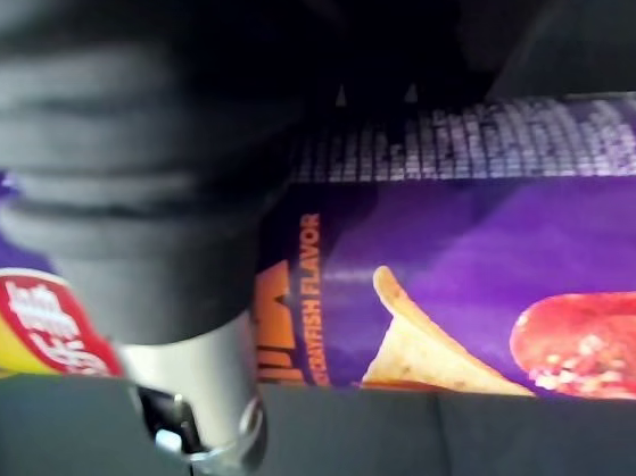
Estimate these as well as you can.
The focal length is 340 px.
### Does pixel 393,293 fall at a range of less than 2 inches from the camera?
No

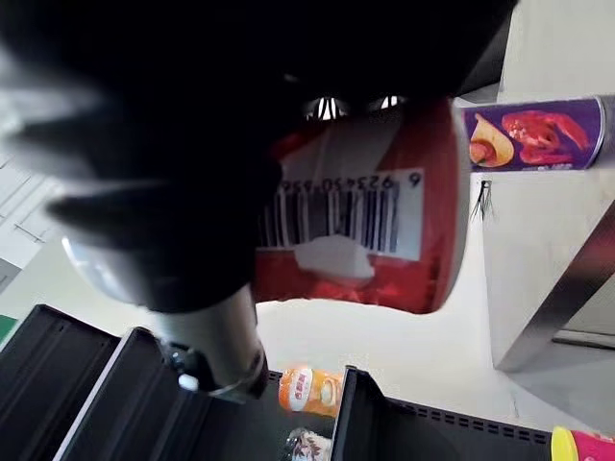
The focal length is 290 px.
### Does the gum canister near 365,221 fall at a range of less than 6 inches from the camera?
Yes

